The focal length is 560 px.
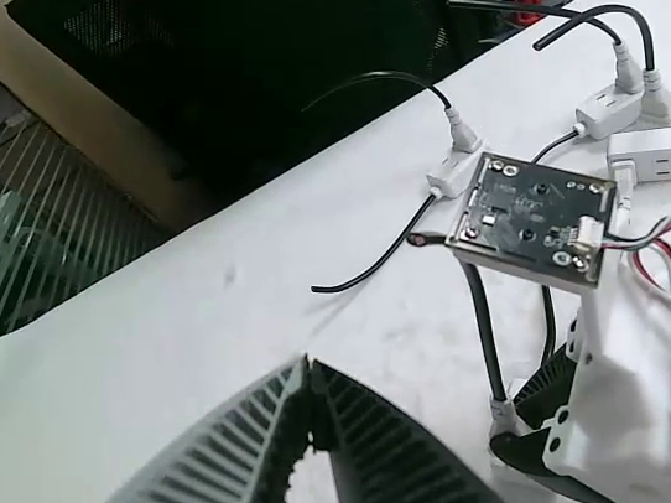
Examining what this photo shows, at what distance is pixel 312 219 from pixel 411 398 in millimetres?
181

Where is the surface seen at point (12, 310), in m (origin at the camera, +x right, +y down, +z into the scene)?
(-0.435, 0.079, 0.759)

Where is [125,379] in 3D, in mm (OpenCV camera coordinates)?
(-161, 98, 431)

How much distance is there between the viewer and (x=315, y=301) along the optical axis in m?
0.394

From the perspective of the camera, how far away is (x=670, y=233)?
0.313 meters

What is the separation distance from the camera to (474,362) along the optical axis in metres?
0.314

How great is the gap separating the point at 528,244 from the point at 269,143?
0.603 m

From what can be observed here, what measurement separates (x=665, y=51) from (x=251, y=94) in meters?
0.433

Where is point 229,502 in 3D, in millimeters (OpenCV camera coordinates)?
(-17, 39, 88)

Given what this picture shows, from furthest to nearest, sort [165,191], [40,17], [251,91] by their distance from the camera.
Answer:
[165,191] > [251,91] > [40,17]

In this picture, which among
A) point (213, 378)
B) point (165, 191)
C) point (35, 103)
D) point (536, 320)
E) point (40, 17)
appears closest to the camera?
point (536, 320)

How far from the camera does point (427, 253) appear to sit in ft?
1.236

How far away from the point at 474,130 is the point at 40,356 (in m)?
0.416

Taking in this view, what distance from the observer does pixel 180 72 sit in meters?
0.632

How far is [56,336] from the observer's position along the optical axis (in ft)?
1.653

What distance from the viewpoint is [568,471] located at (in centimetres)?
18.1

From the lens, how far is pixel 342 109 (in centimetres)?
70.4

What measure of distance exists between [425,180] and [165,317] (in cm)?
23.3

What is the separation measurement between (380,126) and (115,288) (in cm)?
27.7

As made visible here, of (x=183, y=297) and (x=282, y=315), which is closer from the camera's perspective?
(x=282, y=315)

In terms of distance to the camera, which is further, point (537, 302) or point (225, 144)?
point (225, 144)

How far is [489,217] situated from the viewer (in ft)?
0.547

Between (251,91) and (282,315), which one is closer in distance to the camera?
(282,315)
